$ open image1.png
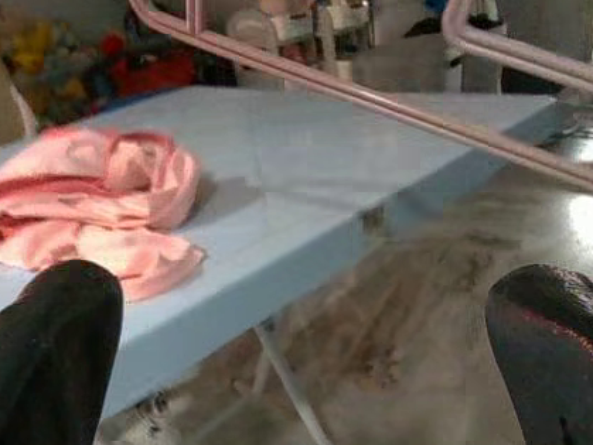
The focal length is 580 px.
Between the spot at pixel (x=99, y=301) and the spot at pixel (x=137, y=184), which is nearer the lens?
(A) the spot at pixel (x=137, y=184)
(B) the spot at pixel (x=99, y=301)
B
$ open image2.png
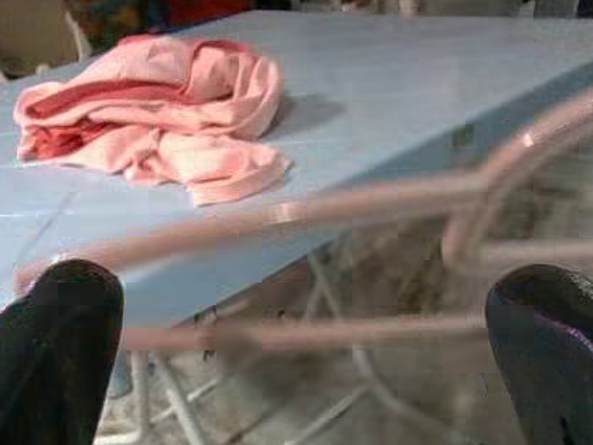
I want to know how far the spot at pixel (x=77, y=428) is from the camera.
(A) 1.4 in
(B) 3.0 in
B
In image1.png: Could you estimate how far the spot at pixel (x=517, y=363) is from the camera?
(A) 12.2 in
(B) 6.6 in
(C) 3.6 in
C
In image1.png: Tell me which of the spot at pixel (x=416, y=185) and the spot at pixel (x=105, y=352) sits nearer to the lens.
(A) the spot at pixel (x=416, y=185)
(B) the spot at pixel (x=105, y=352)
B
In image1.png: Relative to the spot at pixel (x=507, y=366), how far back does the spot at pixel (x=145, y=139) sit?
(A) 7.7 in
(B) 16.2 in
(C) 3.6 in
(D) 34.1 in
B
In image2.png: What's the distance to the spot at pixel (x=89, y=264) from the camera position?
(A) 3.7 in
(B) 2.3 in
A
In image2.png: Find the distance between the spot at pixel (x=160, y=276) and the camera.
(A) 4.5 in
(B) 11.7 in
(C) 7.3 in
B
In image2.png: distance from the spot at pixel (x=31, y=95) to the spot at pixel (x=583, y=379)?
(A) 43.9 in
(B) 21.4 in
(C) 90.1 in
B
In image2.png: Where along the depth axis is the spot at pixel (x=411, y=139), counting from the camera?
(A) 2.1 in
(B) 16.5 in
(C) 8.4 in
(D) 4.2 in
B
